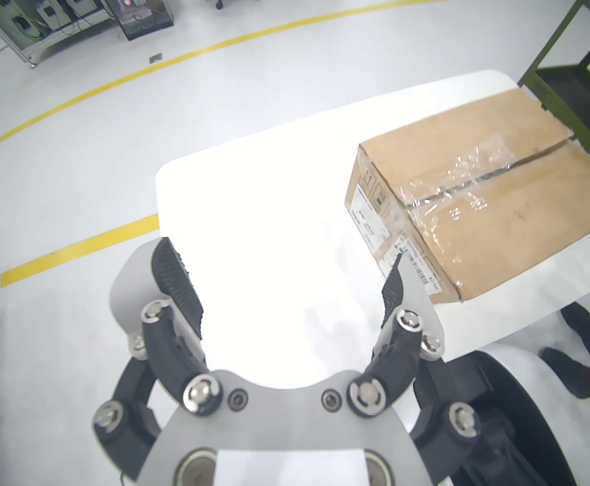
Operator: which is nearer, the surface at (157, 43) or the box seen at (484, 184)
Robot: the box seen at (484, 184)
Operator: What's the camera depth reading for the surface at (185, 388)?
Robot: around 63 millimetres
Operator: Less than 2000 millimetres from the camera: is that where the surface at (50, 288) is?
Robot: yes
